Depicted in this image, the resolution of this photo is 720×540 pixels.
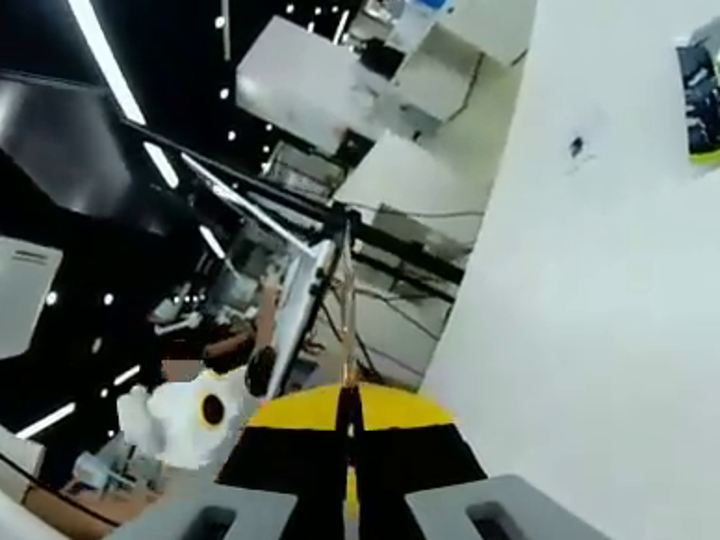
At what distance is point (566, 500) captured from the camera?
216 mm

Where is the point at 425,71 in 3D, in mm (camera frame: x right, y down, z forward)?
(652, -1896, 3402)

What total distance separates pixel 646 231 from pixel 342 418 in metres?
0.286

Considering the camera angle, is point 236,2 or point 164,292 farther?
point 164,292

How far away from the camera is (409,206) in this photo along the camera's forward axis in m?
2.049

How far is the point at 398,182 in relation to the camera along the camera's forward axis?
2.039m

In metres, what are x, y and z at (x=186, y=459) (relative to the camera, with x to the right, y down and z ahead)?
(-0.113, 0.131, 0.224)

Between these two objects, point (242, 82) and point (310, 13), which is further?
point (310, 13)

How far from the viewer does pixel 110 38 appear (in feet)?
5.656

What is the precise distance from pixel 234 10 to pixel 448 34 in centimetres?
241.5

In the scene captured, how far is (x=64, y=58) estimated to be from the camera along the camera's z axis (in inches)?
70.90

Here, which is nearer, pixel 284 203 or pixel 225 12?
pixel 284 203

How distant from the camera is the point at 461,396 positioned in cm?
41.3

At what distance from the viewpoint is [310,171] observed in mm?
5001

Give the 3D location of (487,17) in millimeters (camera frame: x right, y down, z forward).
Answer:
(961, -1816, 2337)

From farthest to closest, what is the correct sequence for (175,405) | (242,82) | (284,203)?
(242,82), (284,203), (175,405)

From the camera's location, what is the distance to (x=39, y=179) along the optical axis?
0.640 metres

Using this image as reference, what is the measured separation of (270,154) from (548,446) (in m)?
5.393

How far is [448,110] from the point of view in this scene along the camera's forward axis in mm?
3624

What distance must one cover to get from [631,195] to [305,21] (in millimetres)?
5792

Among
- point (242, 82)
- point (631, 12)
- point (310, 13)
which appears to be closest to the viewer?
point (631, 12)

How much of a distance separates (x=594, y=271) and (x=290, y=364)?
0.402 metres

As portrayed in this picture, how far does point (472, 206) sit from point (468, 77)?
2103mm
